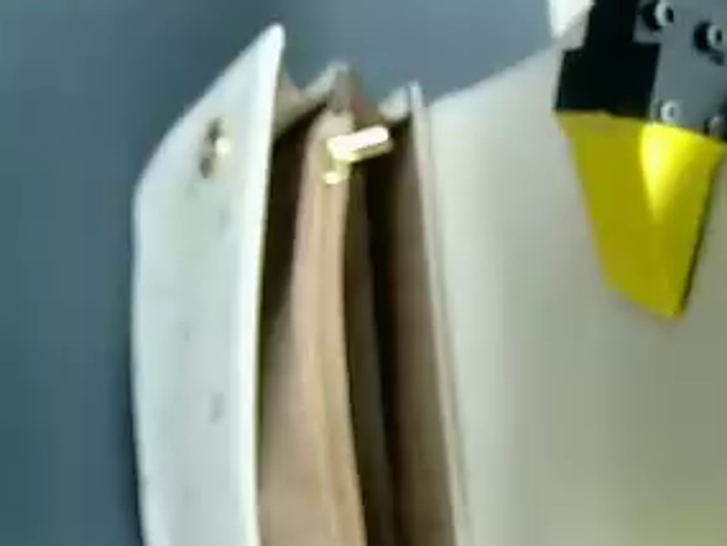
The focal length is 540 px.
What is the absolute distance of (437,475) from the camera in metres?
0.136

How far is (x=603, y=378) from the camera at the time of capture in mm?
106

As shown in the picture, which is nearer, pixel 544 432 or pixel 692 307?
pixel 692 307

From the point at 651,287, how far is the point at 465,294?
0.190ft

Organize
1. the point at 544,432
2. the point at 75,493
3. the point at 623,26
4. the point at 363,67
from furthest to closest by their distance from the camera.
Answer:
the point at 363,67
the point at 75,493
the point at 544,432
the point at 623,26

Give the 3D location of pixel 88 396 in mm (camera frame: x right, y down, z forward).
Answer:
(-126, 44, 216)

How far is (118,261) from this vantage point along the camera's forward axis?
23.8cm

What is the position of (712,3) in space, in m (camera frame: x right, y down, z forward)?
(0.056, -0.053, 0.075)

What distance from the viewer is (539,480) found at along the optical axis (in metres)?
0.116

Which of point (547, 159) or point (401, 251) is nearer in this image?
point (547, 159)

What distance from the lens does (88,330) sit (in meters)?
0.223

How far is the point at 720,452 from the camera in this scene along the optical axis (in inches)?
3.09

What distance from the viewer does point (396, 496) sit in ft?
0.465

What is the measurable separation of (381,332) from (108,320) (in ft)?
0.479

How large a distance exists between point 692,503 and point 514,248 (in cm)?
7.5

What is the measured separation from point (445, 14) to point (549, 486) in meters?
0.399

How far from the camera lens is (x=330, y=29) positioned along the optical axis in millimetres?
339

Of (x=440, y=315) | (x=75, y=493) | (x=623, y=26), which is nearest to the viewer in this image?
(x=623, y=26)

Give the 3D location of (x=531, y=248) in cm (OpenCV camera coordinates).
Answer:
(4.0, -0.6, 12.8)

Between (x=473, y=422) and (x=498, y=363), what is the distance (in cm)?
1.8

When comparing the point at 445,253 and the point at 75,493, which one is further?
the point at 75,493

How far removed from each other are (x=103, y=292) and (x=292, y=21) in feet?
0.646

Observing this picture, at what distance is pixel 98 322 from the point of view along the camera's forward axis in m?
0.226
